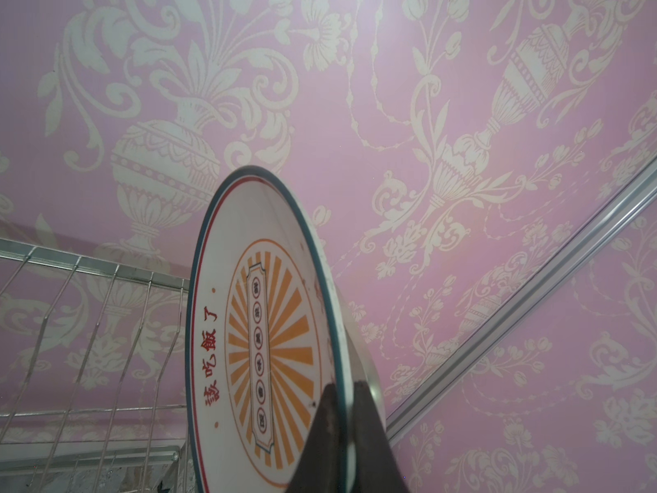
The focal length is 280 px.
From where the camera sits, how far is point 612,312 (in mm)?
430

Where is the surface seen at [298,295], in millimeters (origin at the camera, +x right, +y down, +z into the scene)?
(-13, 20, 125)

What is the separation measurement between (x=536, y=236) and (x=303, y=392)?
494 mm

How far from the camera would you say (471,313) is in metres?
0.526

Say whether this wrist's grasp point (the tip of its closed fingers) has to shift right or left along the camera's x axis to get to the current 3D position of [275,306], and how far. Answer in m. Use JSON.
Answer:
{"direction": "left", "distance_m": 0.030}

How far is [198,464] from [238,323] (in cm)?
9.0

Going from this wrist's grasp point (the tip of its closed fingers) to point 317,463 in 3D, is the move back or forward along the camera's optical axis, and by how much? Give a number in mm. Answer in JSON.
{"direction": "back", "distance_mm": 32}

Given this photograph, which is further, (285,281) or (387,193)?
(387,193)

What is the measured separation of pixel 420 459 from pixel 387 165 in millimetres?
632

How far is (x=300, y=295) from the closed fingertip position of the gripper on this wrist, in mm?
44

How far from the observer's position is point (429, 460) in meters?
0.601

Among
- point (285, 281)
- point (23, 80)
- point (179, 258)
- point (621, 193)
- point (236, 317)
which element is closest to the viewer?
point (285, 281)

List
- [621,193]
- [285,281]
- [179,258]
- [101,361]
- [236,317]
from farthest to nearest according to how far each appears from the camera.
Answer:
1. [621,193]
2. [101,361]
3. [179,258]
4. [236,317]
5. [285,281]

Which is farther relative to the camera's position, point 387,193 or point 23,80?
point 387,193

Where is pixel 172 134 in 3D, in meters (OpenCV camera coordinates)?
(-0.132, -0.090, 0.243)

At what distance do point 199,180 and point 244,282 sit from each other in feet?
0.489

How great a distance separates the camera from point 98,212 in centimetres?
26.1

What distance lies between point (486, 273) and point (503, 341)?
177mm

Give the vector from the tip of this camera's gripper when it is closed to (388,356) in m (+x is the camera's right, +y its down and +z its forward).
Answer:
(0.111, 0.146, 0.430)

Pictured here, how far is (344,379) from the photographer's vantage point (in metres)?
0.080

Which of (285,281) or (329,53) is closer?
(285,281)

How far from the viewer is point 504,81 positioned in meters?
0.290

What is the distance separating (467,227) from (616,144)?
250 mm

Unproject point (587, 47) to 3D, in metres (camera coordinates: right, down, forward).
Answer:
(0.294, -0.211, 0.292)

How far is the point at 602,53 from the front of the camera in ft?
0.985

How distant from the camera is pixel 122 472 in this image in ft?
1.307

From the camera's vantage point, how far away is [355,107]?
10.53 inches
